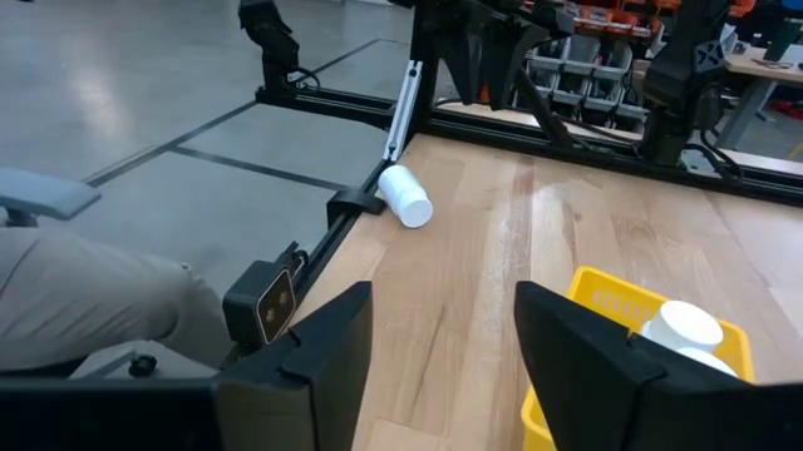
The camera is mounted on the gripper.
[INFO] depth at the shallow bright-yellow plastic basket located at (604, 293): 309 millimetres
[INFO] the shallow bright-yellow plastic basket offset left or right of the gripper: 143 millimetres to the right
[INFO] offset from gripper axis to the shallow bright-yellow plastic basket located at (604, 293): 143 millimetres to the right / 101 millimetres down
